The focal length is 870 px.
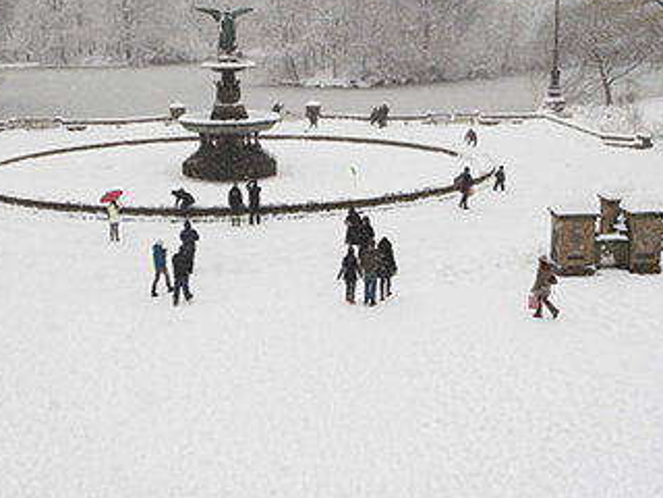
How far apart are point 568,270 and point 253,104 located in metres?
49.8

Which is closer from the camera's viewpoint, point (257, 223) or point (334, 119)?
point (257, 223)

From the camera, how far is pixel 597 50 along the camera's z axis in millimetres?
51525

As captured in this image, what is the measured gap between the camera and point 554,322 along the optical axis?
13.9 metres

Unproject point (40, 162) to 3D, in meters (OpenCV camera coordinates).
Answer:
(-9.82, -2.90, 28.98)

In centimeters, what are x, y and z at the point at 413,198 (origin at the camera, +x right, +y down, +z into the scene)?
(208, -130, 2236)

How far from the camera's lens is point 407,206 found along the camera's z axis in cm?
2204

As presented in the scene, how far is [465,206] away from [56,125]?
79.4 ft

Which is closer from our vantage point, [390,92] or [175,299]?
[175,299]

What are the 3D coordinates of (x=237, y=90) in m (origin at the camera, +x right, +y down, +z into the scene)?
(-2.82, -4.74, 25.87)

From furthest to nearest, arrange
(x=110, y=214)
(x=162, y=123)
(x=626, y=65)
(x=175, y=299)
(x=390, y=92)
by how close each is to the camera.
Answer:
(x=390, y=92), (x=626, y=65), (x=162, y=123), (x=110, y=214), (x=175, y=299)

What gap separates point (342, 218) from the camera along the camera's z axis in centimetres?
2070

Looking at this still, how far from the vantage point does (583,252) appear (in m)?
16.4

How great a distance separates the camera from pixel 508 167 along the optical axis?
93.7 feet

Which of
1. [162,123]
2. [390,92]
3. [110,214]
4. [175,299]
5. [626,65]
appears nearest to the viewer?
[175,299]

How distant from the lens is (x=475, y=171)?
2543cm

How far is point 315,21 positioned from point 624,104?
118 feet

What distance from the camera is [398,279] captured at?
1628 centimetres

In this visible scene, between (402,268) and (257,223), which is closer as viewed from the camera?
(402,268)

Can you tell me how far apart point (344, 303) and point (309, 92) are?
192 feet

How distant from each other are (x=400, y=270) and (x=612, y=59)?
1557 inches

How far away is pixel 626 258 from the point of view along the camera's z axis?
659 inches

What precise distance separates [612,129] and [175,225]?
24.7 metres
